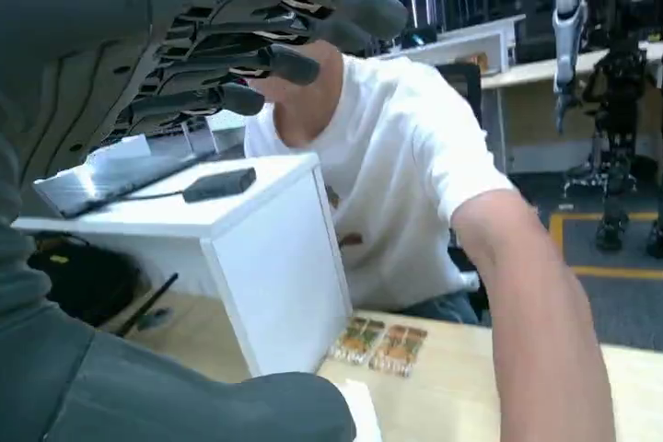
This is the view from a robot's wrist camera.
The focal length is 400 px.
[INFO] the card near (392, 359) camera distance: 49.6 cm
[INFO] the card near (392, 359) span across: 4.6 cm
